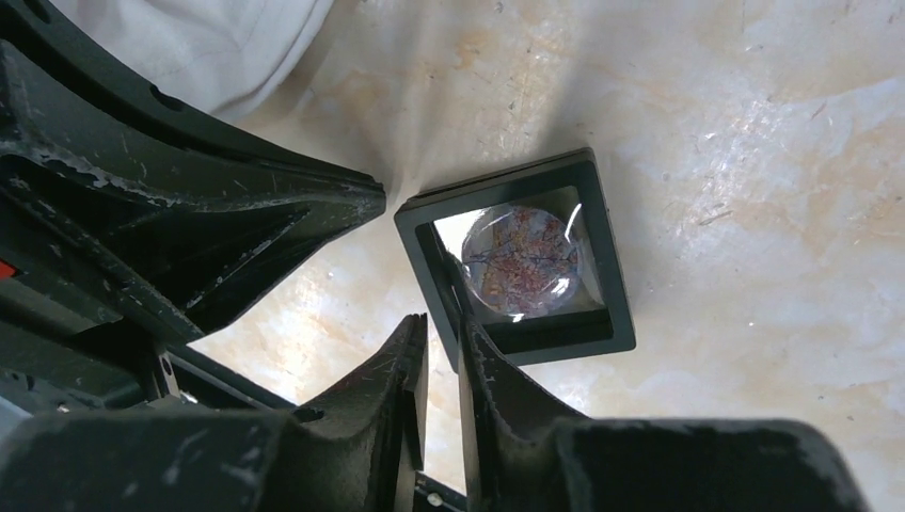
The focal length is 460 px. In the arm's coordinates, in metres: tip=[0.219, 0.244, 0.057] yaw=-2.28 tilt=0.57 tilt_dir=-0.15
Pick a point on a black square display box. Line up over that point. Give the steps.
Black square display box: at (507, 232)
Going straight down, the gripper lands at: (465, 286)
Error right in the picture ≈ 0.015 m
Error up in the picture ≈ 0.023 m
Picture right, in the arm's axes = (cos(yaw), sin(yaw)) = (cos(-2.28), sin(-2.28)) = (-0.651, -0.759)
Picture up, in the arm's axes = (-sin(yaw), cos(yaw)) = (0.759, -0.651)
Move = error right * picture right + error up * picture up = 0.015 * (-0.651, -0.759) + 0.023 * (0.759, -0.651) = (0.008, -0.026) m
Target = tip + move = (0.219, 0.244) + (0.008, -0.026) = (0.227, 0.218) m
Distance to move = sqrt(0.008^2 + (-0.026)^2) = 0.027 m
Already lined up (within 0.02 m)? 0.027 >= 0.02, so no
